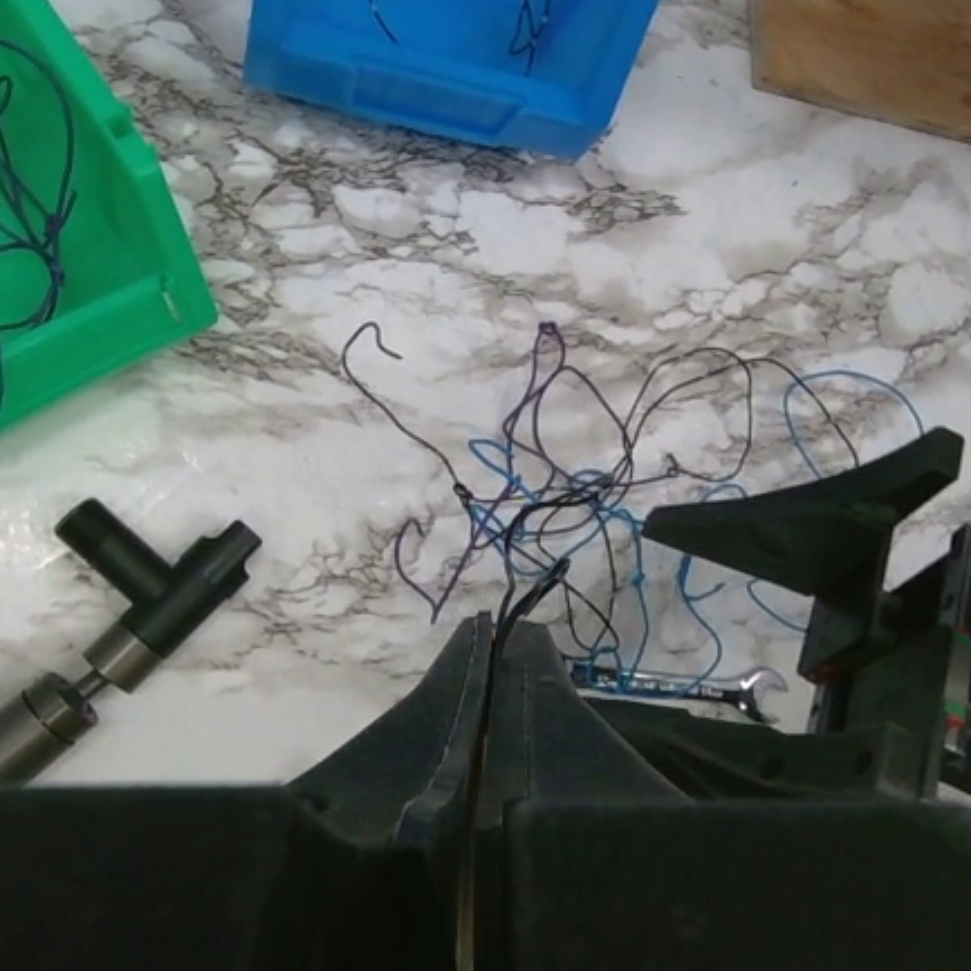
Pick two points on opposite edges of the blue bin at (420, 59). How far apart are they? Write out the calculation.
True size ≈ 15.6 cm
Edge pixels: (245, 70), (629, 70)
Size in pixels = 629 - 245 = 384 px
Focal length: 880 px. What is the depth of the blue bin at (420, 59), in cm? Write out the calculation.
Distance from the camera = focal length · true size / size in pixels = 880 · 15.6 / 384 = 35.8 cm
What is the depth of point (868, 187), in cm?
52.1
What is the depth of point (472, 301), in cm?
41.4
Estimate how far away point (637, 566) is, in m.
0.435
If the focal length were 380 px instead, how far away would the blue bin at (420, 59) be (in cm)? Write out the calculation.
Distance from the camera = focal length · true size / size in pixels = 380 · 15.6 / 384 = 15.4 cm
